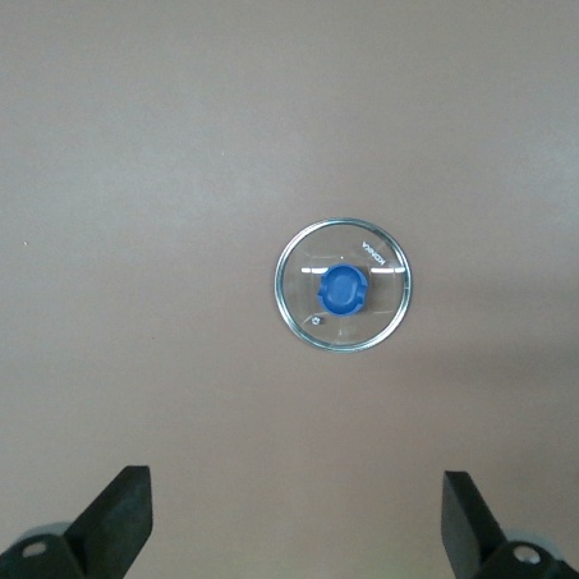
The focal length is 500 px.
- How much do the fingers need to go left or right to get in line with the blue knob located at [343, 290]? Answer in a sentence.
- To be in line with the blue knob located at [343, 290], the fingertips should slide 1.0 inches to the right.
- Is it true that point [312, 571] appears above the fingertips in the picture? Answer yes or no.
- No.
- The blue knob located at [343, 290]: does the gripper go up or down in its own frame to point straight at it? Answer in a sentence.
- In the gripper's frame, the vertical direction toward the blue knob located at [343, 290] is up.
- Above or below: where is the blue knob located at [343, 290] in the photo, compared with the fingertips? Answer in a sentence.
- In the photo, the blue knob located at [343, 290] is above the fingertips.
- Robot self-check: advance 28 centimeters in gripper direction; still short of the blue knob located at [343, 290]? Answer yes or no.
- Yes.
